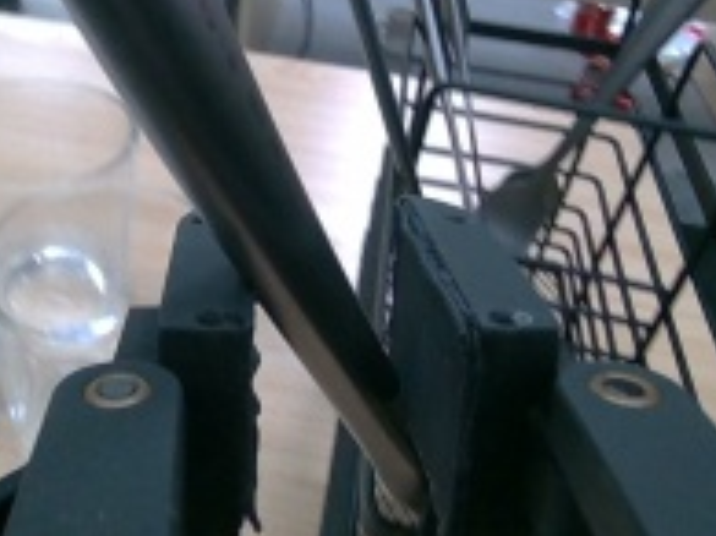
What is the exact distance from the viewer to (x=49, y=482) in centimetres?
5.8

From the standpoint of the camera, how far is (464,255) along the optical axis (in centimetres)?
9.2

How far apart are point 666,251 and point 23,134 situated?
308mm

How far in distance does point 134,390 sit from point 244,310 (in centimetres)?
1.4

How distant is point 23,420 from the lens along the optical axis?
0.751ft

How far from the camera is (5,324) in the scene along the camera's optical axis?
195mm

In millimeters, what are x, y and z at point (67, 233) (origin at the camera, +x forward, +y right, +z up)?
(249, -94, 11)

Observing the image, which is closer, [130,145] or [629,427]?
[629,427]

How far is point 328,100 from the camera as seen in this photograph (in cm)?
48.4

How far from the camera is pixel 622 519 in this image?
0.06 m

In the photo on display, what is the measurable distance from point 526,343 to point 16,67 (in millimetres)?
460

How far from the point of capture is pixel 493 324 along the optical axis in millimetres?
78

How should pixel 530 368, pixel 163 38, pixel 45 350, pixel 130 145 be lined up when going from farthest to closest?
pixel 130 145
pixel 45 350
pixel 530 368
pixel 163 38

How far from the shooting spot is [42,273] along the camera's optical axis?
247 mm

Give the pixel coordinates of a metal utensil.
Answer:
[192, 71]

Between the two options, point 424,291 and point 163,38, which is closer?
point 163,38

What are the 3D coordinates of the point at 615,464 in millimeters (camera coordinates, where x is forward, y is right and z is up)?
(65, 19, -15)
